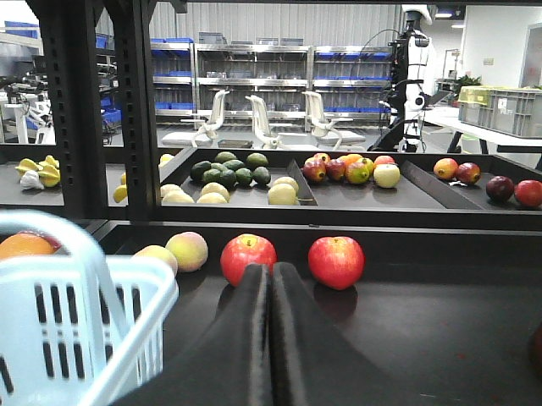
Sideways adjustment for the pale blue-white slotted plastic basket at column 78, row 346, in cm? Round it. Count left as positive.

+18

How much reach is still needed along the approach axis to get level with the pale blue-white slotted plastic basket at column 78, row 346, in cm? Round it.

23

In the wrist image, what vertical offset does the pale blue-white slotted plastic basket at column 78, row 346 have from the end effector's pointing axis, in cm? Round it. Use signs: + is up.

-22

